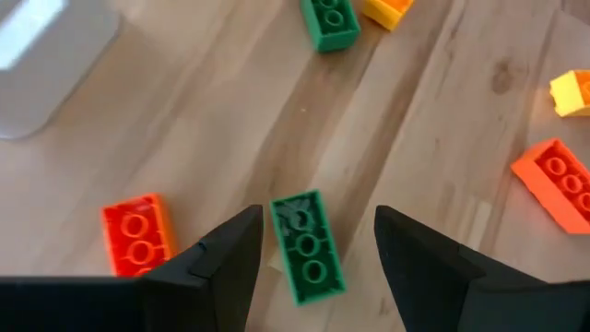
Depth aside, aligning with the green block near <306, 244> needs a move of 0.004 meters to the left and 0.055 meters down.
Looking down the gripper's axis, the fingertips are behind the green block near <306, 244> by 0.065 meters.
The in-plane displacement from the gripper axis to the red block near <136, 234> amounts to 0.105 meters to the left and 0.041 meters down.
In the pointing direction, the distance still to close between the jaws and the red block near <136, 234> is 0.055 meters.
